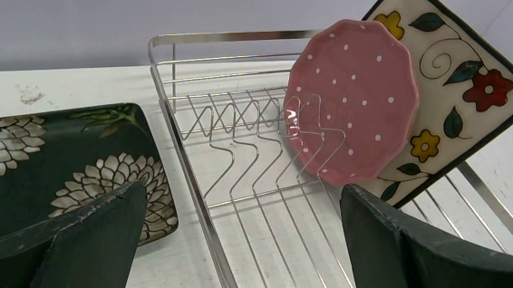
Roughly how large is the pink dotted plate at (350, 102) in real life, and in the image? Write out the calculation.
True size ≈ 19.1 cm
Edge pixels: (337, 22), (364, 180)
Size in pixels = √((364 − 337)² + (180 − 22)²) = 160 px
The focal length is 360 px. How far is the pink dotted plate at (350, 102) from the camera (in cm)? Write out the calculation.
Distance from the camera = focal length × true size / size in pixels = 360 × 19.1 / 160 = 43.0 cm
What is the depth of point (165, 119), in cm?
44.3
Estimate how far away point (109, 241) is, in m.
0.114
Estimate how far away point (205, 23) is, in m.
0.534
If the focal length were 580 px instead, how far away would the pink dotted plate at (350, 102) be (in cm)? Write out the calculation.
Distance from the camera = focal length × true size / size in pixels = 580 × 19.1 / 160 = 69.2 cm
